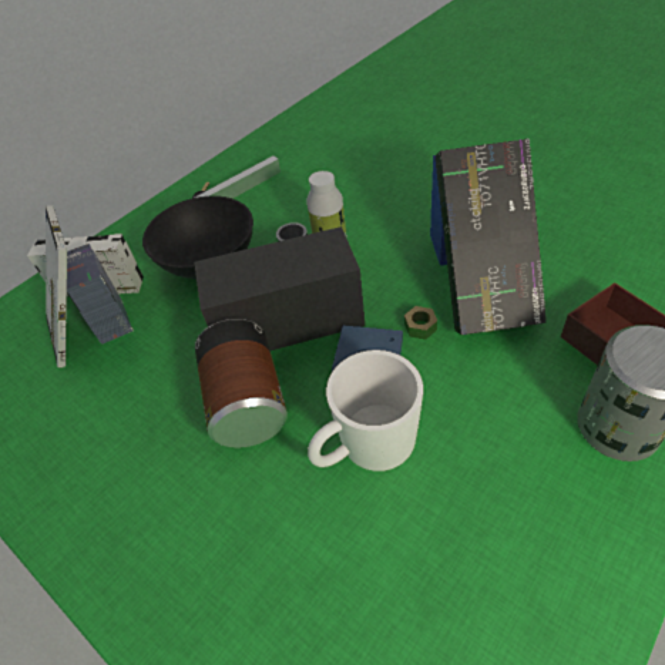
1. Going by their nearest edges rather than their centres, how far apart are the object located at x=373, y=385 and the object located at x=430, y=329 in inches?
3.6in
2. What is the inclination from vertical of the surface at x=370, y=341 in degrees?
90°
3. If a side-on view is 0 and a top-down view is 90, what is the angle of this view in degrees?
49°
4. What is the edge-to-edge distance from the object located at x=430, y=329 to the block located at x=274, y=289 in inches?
1.8in
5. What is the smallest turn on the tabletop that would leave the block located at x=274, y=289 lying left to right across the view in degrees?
14°
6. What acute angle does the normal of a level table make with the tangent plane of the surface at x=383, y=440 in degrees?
4°
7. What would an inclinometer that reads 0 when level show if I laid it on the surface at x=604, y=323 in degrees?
0°
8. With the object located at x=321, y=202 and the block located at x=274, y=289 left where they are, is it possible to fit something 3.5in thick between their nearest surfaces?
nope
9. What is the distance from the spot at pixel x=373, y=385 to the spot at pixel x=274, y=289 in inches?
5.5in
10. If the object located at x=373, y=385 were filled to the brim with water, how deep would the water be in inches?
3.0in
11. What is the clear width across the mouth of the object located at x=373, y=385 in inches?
2.9in
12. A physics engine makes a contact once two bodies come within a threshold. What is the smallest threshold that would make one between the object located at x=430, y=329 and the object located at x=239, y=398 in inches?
6.0in
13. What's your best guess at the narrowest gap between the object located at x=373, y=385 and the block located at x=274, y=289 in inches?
3.9in
